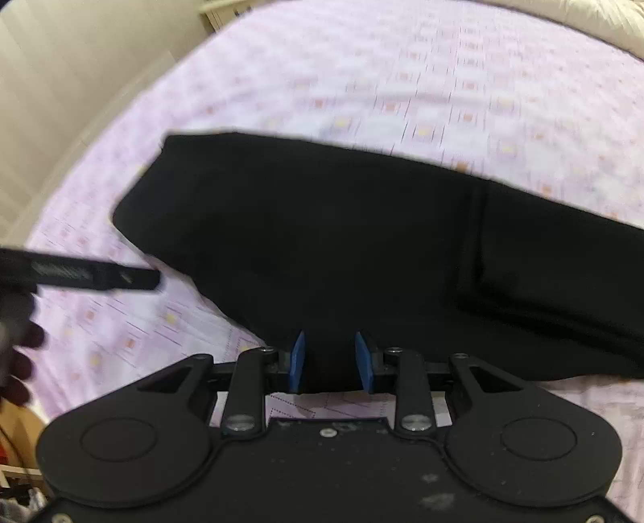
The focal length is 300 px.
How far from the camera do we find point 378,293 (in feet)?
0.66

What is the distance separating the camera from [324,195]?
240mm

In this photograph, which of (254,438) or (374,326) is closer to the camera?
(254,438)

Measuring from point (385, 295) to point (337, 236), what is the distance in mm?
59

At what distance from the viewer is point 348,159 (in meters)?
0.25

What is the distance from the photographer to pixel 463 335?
174 mm

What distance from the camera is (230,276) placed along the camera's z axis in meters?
0.23

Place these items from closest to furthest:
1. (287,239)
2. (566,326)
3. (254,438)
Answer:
(254,438)
(566,326)
(287,239)

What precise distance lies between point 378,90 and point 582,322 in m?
0.34

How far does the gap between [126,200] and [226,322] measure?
227mm

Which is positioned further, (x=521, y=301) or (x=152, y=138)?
(x=152, y=138)

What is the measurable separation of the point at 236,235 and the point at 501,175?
249 mm

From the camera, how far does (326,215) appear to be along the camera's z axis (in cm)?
23.3

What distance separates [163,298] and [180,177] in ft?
0.45

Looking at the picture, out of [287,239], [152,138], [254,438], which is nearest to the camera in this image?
[254,438]

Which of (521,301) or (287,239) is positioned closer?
(521,301)

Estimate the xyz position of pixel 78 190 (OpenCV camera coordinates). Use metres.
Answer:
(-0.460, -0.151, 0.389)

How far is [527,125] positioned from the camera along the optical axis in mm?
261

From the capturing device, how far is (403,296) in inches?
7.68

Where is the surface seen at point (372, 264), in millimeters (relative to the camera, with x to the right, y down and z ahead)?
(31, -6, 209)

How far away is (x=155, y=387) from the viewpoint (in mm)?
71

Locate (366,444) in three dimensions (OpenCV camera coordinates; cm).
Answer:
(0.8, 3.4, 5.2)

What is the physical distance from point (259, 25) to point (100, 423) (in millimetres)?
897
